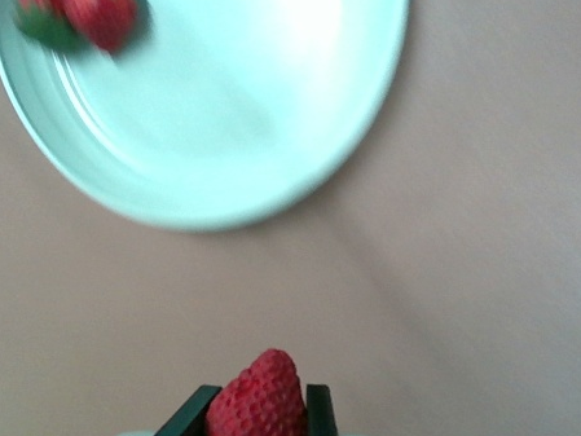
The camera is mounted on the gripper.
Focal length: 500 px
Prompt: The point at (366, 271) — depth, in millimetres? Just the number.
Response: 245

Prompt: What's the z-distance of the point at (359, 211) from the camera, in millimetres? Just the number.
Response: 241

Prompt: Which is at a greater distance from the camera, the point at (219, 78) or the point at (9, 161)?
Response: point at (9, 161)

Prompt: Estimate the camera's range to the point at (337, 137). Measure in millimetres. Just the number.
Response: 217

